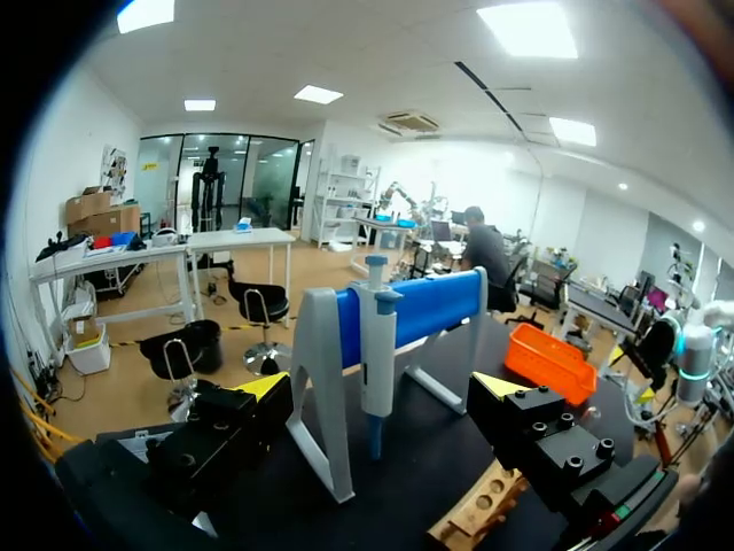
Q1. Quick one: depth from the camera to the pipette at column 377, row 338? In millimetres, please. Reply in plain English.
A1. The pipette at column 377, row 338 appears at a camera distance of 192 millimetres.

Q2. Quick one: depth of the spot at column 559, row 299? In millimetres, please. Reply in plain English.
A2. The spot at column 559, row 299 appears at a camera distance of 2073 millimetres.

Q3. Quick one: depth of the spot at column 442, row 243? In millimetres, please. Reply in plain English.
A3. The spot at column 442, row 243 appears at a camera distance of 2200 millimetres.

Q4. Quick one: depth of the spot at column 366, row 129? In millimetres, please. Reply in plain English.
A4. The spot at column 366, row 129 appears at a camera distance of 4339 millimetres.

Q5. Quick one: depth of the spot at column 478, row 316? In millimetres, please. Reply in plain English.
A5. The spot at column 478, row 316 appears at a camera distance of 371 millimetres.

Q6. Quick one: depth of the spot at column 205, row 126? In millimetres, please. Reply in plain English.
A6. The spot at column 205, row 126 appears at a camera distance of 3267 millimetres.

